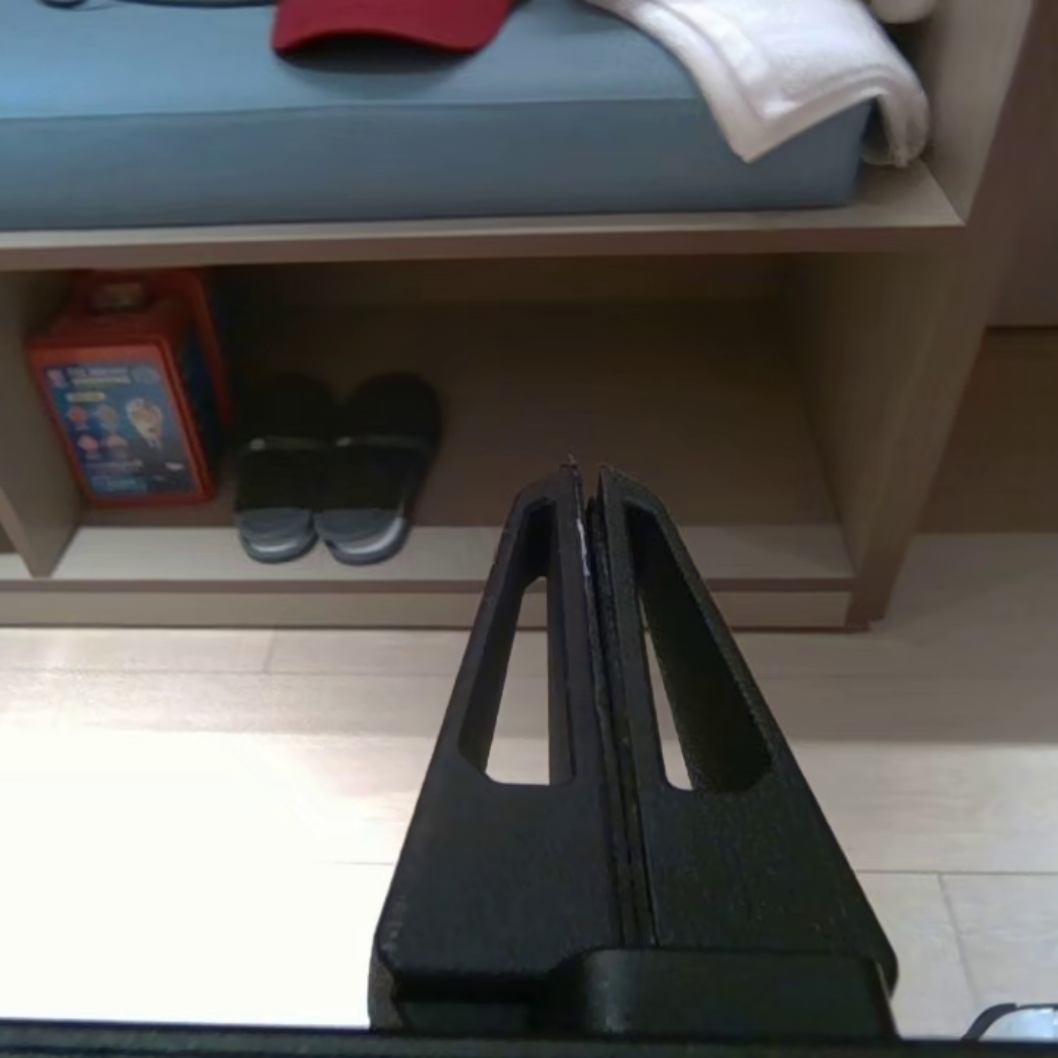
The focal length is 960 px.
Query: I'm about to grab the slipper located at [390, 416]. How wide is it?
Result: It measures about 9.7 centimetres.
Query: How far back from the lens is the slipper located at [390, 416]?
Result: 104.8 centimetres from the camera.
